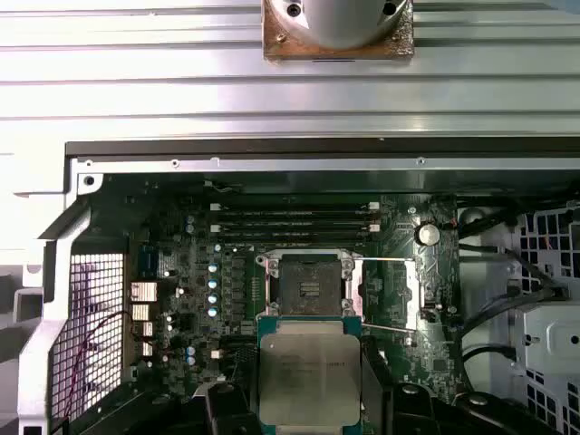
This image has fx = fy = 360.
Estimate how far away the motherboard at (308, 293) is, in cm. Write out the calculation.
Physical span ≈ 30.0 cm
Endpoints: (133, 292), (459, 295)
Apparent span = √((459 − 133)² + (295 − 292)²) = 326 px
Distance from the camera = focal length × physical span / apparent span = 360 × 30.0 / 326 = 33.1 cm
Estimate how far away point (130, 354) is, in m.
0.32
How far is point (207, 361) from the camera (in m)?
0.34
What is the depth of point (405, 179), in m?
0.29
